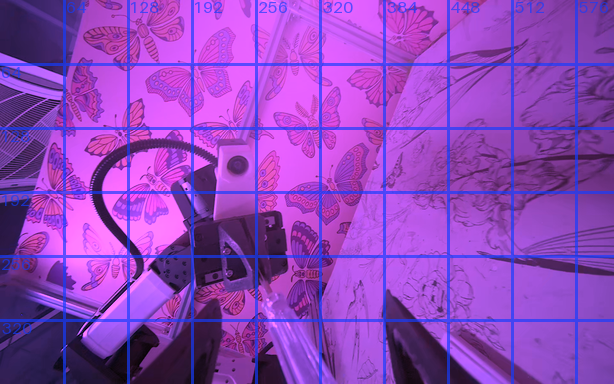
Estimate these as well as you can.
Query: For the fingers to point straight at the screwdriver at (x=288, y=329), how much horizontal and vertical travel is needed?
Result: 0.005 m left and 0.020 m down
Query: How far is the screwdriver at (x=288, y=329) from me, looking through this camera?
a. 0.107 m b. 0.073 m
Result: a
